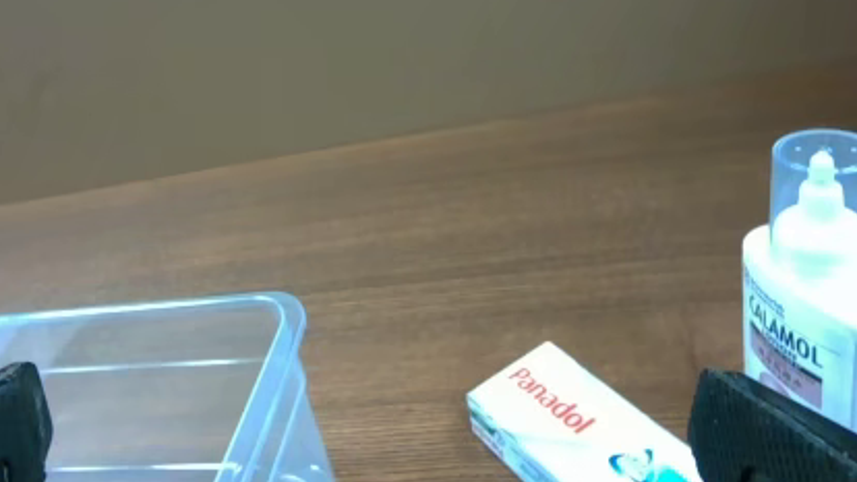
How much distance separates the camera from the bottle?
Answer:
8.3 inches
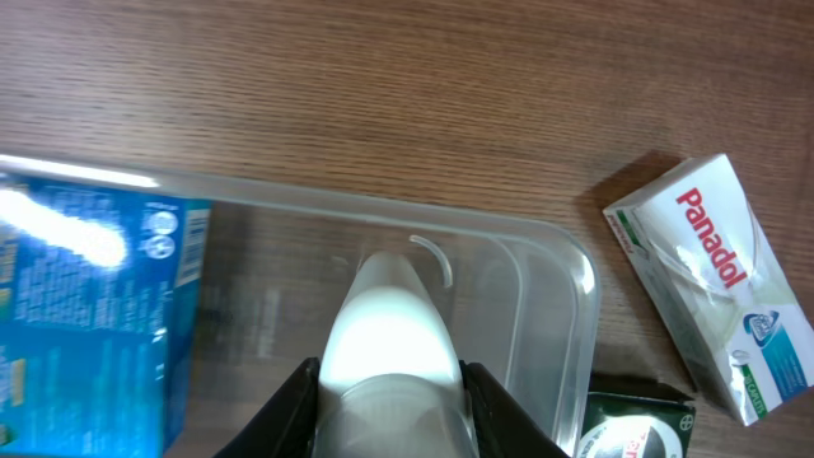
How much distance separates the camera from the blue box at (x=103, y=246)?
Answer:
6.1 inches
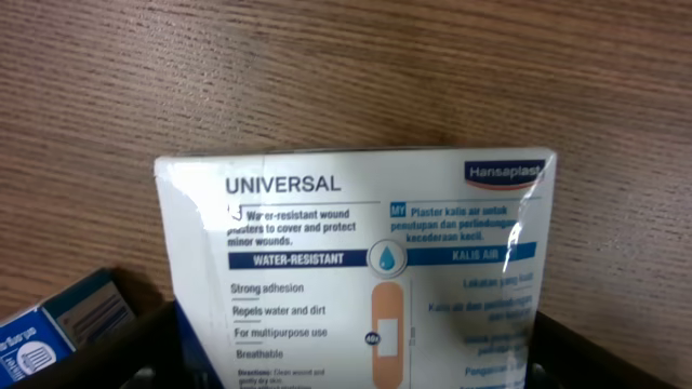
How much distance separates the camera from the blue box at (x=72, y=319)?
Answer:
3.5 inches
